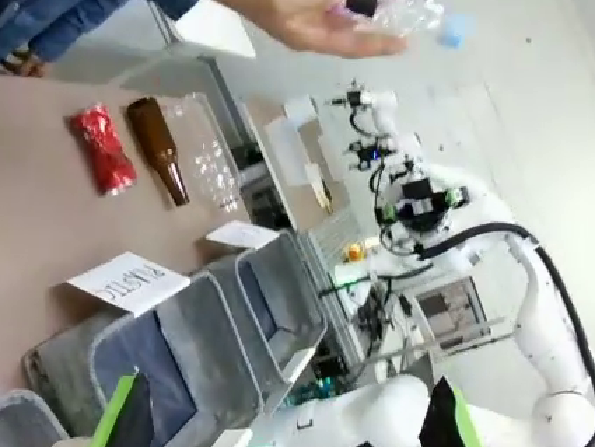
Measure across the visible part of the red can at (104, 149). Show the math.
Real size ≈ 4.9 cm
Edge pixels: (88, 157), (120, 142)
Apparent size = sqrt((120 - 88)^2 + (157 - 142)^2) = 35 px
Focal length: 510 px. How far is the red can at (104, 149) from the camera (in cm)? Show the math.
Distance = focal length * real size / apparent size = 510 * 4.9 / 35 = 71.4 cm
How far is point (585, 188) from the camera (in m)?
2.603
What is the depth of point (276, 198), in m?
1.799
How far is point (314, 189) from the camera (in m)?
2.036
